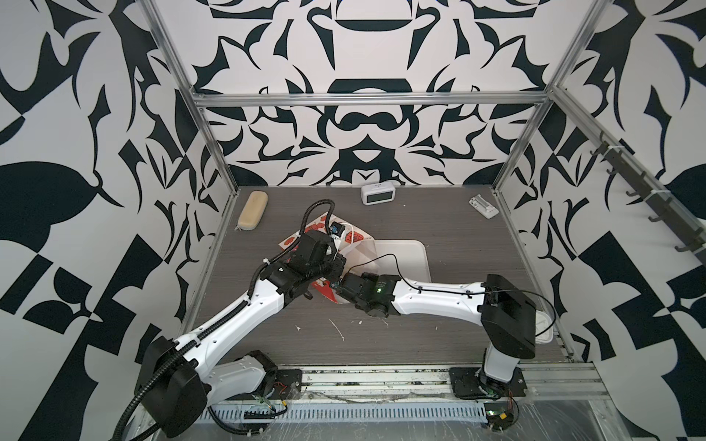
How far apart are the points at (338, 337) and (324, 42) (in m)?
0.883
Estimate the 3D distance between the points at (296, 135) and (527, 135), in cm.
87.3
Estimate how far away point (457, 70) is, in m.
0.892
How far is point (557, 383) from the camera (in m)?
0.761
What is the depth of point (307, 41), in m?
0.826
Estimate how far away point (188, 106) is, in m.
0.954
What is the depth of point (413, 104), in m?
0.985
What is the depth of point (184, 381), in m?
0.382
